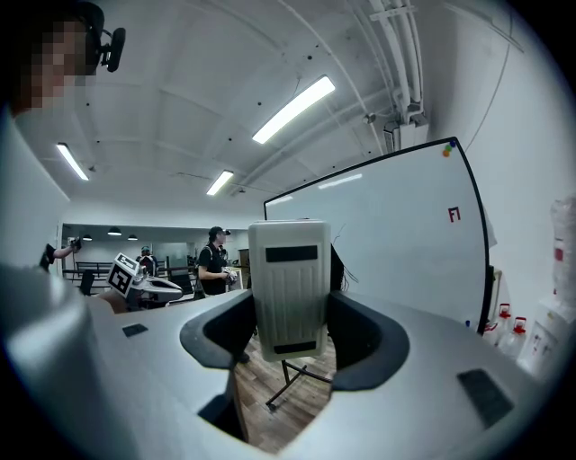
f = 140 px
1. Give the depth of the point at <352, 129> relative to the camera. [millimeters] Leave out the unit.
2489
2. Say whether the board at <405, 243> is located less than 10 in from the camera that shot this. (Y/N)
N
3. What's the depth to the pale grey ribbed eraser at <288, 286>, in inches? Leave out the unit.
3
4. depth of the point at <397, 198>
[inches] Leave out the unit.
20
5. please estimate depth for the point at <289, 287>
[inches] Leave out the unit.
3
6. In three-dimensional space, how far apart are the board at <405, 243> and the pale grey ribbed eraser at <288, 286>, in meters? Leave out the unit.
0.63
